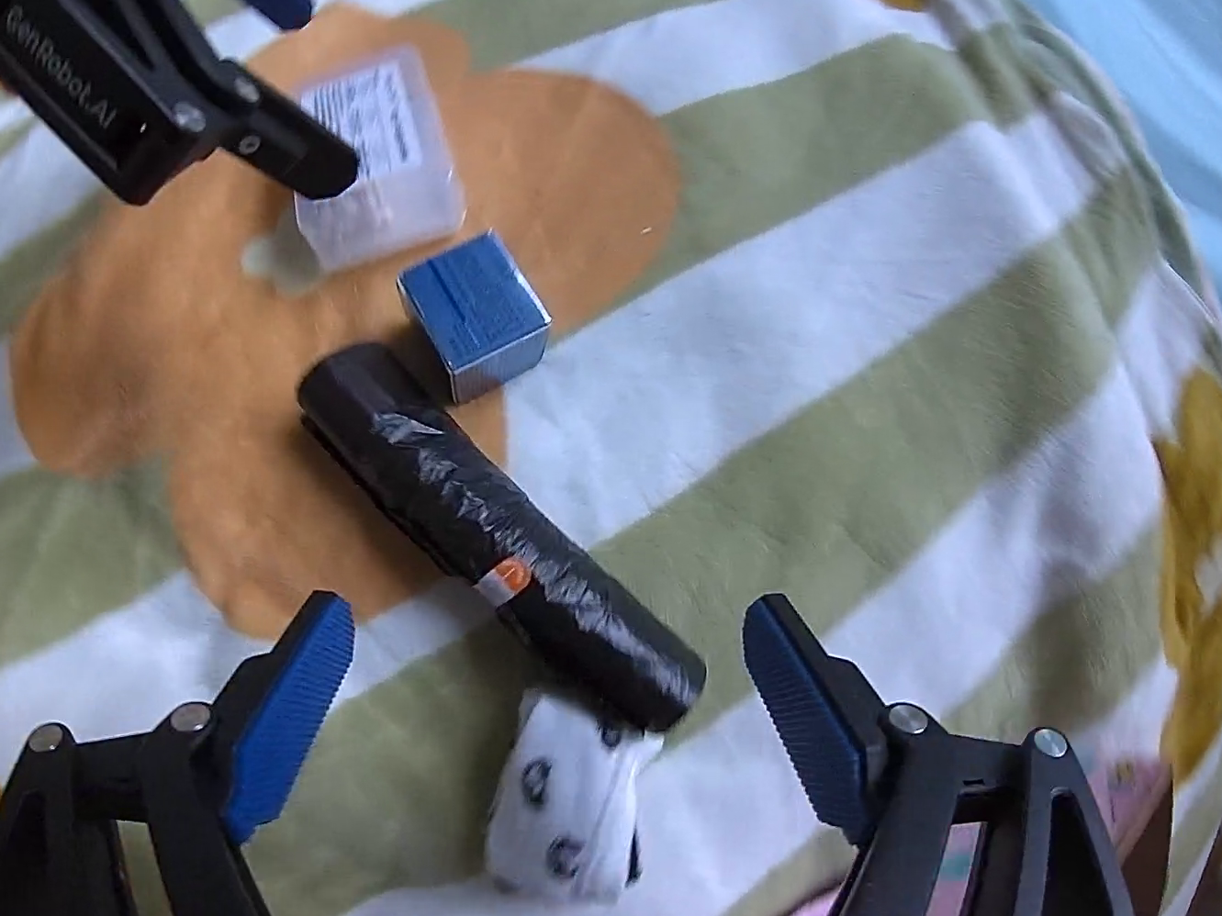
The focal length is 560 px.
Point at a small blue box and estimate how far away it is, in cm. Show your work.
Position in the image: (477, 316)
Endpoints: (429, 340), (531, 288)
Size in pixels = sqrt((531 - 429)**2 + (340 - 288)**2) = 114 px
True size ~ 3.4 cm
Distance from the camera = focal length * true size / size in pixels = 560 * 3.4 / 114 = 16.7 cm
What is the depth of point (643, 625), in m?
0.148
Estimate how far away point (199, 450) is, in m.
0.167
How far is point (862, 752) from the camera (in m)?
0.063
